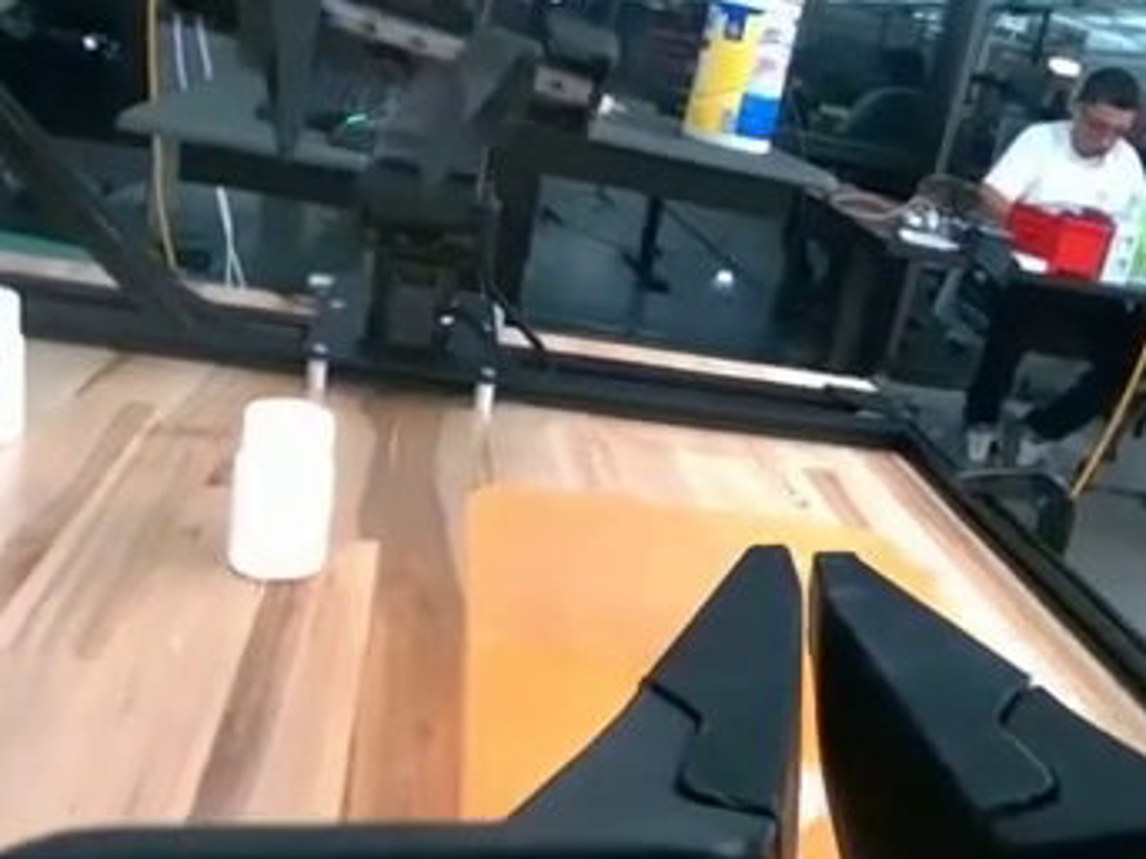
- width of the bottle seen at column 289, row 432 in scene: 1.6 inches
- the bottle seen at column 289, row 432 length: 3.1 inches
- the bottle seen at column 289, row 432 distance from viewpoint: 18.2 inches
